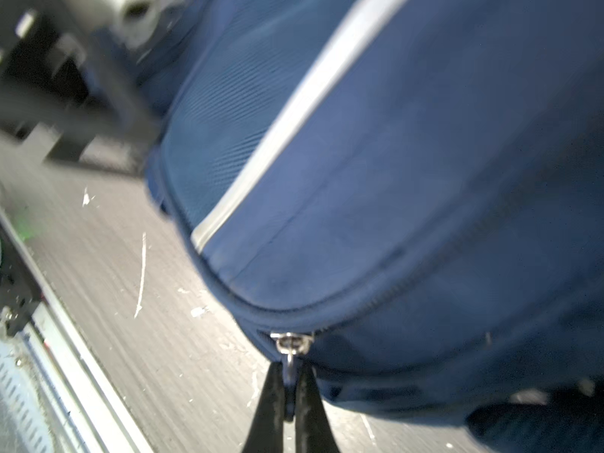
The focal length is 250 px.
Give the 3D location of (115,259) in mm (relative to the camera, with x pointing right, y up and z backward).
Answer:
(-203, -34, -268)

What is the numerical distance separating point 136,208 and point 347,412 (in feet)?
0.881

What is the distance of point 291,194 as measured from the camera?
0.079m

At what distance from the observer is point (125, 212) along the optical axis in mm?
270

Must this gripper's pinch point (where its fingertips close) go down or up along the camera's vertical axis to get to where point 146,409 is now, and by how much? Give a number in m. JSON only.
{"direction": "down", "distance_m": 0.114}

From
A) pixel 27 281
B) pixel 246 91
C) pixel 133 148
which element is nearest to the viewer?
pixel 246 91

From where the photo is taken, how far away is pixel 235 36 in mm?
105

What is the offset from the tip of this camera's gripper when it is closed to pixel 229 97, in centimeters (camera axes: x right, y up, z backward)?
(-2.5, 9.8, -0.6)

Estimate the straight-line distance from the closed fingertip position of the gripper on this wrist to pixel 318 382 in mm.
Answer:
12

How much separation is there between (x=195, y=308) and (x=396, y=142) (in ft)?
0.752

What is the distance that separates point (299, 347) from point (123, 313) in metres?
0.257

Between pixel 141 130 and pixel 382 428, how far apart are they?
0.233 m

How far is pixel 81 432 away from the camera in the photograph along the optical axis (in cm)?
25.5

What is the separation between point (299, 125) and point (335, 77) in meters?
0.016

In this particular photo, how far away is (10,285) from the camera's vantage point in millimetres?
296

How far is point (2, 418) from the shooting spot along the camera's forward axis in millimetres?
287

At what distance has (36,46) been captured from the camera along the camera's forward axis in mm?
108

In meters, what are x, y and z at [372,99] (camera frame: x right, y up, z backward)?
(0.018, 0.030, -0.066)

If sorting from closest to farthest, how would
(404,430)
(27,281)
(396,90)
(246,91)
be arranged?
(396,90) < (246,91) < (404,430) < (27,281)

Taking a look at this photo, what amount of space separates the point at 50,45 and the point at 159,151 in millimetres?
60

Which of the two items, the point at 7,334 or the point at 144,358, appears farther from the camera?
the point at 7,334

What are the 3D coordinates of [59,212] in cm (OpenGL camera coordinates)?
(-30.0, 1.6, -30.2)

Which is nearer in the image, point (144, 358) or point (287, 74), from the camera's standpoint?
point (287, 74)

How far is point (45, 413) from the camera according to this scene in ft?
0.889

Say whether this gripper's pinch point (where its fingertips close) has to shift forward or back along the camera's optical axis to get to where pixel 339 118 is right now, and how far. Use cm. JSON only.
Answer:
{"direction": "back", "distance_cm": 2.4}

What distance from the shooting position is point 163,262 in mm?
250

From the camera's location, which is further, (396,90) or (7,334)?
(7,334)
